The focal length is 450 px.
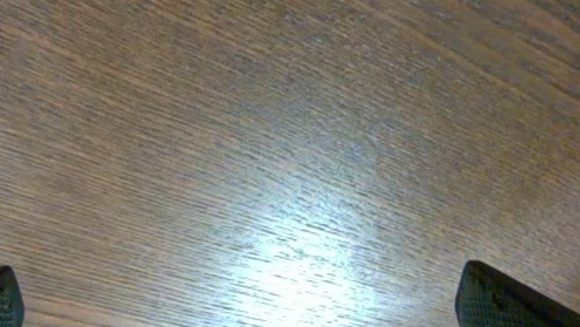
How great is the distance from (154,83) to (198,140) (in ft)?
0.074

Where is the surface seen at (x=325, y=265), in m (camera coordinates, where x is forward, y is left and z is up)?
(0.172, -0.013, -0.038)

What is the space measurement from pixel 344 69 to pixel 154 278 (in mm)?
101

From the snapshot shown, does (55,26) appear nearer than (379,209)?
Yes

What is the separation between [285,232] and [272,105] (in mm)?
50

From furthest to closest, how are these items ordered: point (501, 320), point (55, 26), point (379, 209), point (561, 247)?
point (561, 247) > point (379, 209) > point (55, 26) > point (501, 320)

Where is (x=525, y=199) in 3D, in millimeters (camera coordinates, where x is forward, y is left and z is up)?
(170, -84, -13)

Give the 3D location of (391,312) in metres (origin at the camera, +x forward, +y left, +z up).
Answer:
(0.192, -0.041, -0.060)

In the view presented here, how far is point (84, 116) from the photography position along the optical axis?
0.412ft

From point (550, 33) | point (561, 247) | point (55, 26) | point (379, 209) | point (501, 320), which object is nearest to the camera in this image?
point (501, 320)

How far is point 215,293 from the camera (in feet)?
0.561

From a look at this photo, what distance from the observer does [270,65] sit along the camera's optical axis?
127 mm

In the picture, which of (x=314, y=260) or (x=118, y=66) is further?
(x=314, y=260)

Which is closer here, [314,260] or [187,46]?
[187,46]

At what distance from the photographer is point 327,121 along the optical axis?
0.459 ft

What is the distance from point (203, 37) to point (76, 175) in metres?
0.060

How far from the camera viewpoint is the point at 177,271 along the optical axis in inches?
6.39

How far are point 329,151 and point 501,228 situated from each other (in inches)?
3.04

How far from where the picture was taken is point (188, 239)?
0.155m

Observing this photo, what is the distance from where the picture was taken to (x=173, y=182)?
14.2cm

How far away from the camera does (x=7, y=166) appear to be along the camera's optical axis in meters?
0.130

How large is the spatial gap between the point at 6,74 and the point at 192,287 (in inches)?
3.87

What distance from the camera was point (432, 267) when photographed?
18.1 cm
